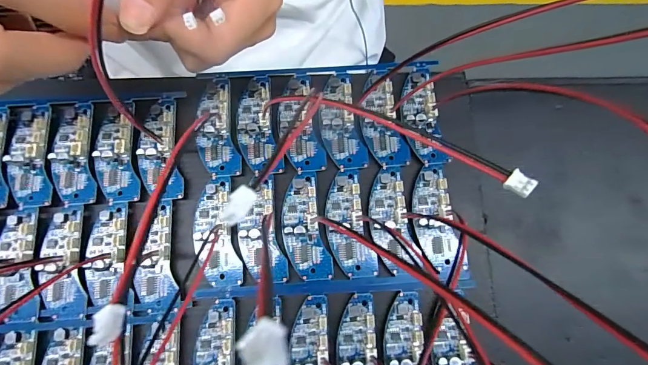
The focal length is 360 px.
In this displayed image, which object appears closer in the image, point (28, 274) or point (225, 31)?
point (225, 31)

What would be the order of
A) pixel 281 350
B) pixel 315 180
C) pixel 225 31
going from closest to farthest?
pixel 225 31
pixel 281 350
pixel 315 180

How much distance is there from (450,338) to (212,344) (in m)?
0.131

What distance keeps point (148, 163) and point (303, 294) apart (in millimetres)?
123

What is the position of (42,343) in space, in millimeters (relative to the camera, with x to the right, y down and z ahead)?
(-156, 89, 200)

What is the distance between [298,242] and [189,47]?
0.118m

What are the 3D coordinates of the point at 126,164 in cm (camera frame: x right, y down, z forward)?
(-12.1, -1.1, 22.1)

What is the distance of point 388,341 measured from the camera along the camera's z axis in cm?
20.0

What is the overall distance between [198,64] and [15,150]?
135 mm

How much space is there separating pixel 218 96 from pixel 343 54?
0.709 feet

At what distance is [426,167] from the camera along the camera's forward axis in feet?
0.721

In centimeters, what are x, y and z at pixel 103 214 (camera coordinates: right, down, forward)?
(-12.8, 1.9, 21.0)

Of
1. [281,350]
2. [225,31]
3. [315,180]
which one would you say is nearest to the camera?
[225,31]

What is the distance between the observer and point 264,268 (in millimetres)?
209

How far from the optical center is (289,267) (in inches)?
8.23

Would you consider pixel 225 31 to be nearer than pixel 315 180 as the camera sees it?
Yes

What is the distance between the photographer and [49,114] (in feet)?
0.746

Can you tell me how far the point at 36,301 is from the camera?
20.3 cm

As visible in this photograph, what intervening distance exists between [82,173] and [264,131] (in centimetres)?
11.4

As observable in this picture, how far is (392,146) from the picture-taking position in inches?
8.79

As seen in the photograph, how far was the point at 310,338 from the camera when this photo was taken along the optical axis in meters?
0.198

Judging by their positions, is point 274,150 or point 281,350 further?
point 274,150

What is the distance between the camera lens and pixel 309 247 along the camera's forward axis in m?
0.210
